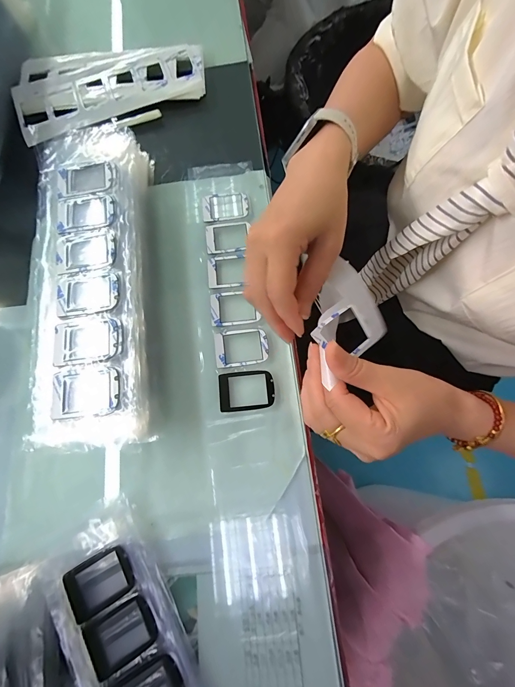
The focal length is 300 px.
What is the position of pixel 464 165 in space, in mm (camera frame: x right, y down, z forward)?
(144, -124, 208)

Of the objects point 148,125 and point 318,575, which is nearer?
point 318,575

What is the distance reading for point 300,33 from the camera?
31.84 inches

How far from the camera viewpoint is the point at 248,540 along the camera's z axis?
251mm

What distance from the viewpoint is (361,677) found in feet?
1.206

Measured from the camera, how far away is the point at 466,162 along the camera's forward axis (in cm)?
20.6

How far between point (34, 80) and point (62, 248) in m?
0.304

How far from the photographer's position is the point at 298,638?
0.754ft

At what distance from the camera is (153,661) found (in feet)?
0.729

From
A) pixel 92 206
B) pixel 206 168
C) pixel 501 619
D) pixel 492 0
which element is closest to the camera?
pixel 492 0

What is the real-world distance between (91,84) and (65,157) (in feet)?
0.578

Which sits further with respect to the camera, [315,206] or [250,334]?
[250,334]

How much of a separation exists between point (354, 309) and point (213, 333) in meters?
0.135

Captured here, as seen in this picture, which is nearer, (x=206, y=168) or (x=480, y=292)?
(x=480, y=292)

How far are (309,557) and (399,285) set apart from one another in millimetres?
259

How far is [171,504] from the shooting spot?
259 mm

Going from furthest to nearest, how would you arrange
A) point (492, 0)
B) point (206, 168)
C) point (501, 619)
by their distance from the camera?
point (501, 619)
point (206, 168)
point (492, 0)

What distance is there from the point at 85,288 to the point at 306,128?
223 mm

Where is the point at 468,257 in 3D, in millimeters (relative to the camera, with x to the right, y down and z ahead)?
(156, -63, 221)

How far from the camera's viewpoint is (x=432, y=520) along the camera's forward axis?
1.398 feet

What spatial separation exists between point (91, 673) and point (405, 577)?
0.366m

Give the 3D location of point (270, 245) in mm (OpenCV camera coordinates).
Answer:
(9, -67, 203)

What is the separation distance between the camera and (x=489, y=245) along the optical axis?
205mm
